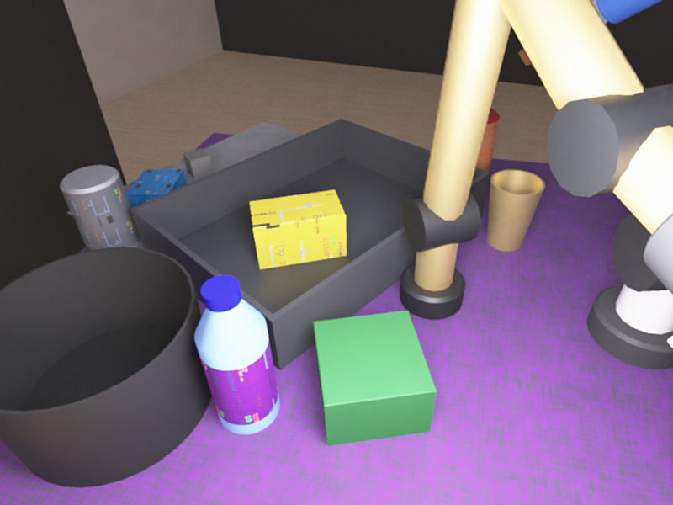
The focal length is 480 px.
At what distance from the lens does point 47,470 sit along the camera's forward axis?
0.402 m

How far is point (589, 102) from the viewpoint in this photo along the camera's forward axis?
270 mm

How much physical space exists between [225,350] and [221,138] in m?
0.692

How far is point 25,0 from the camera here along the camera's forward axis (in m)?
0.856

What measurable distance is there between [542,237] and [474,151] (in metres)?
0.307

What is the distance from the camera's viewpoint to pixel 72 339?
53.6 centimetres

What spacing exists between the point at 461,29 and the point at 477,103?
61mm

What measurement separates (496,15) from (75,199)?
21.13 inches

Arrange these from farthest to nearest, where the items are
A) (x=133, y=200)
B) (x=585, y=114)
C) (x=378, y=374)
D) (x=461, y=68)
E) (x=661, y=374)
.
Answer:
(x=133, y=200) > (x=661, y=374) > (x=378, y=374) > (x=461, y=68) > (x=585, y=114)

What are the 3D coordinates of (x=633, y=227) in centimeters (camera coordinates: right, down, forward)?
(28.7, -2.4, 46.1)

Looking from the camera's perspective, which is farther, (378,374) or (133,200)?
(133,200)

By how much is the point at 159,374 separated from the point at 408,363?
0.704 feet

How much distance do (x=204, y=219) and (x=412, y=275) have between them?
0.336 metres

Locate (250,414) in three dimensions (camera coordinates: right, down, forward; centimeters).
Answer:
(-7.9, 14.8, 43.7)

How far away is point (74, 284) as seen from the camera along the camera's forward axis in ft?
1.672

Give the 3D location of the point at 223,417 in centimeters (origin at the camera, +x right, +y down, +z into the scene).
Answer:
(-10.6, 15.5, 44.8)

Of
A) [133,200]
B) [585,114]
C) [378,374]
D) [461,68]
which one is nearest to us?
[585,114]

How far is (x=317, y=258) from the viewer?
0.651m

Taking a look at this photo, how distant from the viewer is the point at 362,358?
44.1 centimetres

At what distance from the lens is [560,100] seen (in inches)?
11.78

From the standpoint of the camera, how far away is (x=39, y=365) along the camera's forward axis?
50.8 cm

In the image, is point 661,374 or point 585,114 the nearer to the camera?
point 585,114

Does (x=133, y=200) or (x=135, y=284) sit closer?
(x=135, y=284)
